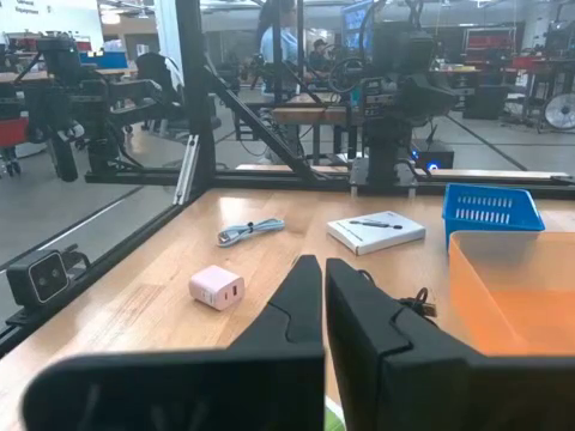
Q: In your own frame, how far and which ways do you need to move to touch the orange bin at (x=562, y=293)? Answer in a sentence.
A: In the tool frame, the orange bin at (x=562, y=293) is offset from the fingertips by 27.6 centimetres to the right, 17.2 centimetres down and 26.4 centimetres forward.
